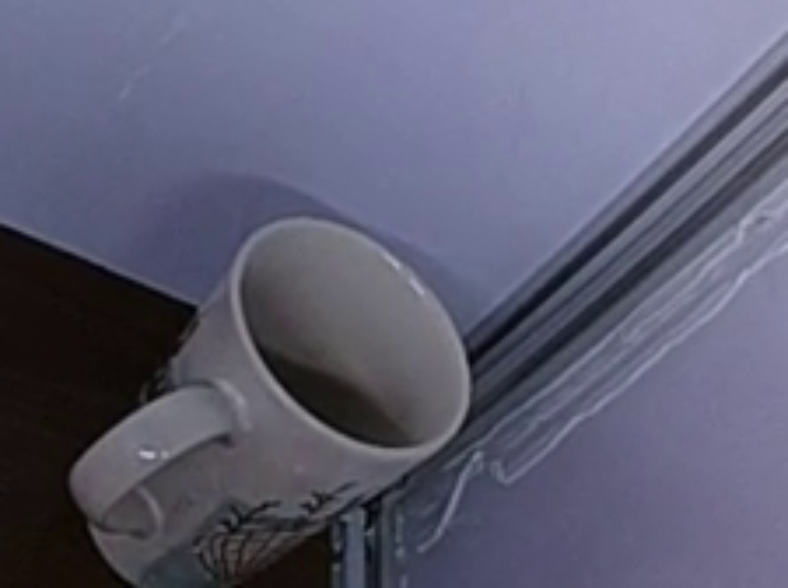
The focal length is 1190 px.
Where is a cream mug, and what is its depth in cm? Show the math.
Position in the image: (306, 327)
Edges: (194, 319), (333, 517)
Apparent span = sqrt((333 - 194)^2 + (517 - 319)^2) = 242 px
Actual span ≈ 7.9 cm
Distance = focal length * actual span / apparent span = 1190 * 7.9 / 242 = 38.8 cm
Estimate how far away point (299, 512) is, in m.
0.380
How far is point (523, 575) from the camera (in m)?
0.490
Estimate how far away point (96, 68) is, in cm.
45.8
